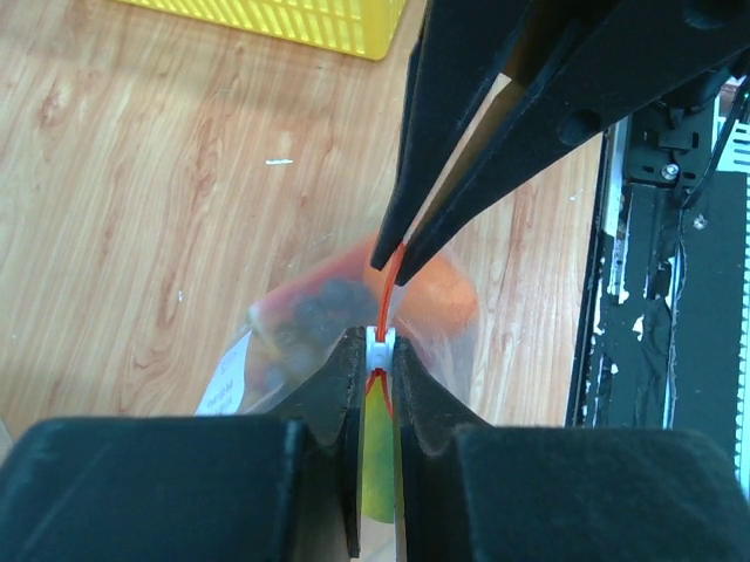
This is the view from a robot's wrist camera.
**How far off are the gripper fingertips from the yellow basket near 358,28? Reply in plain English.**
The yellow basket near 358,28 sits 34.5 cm from the gripper's fingertips.

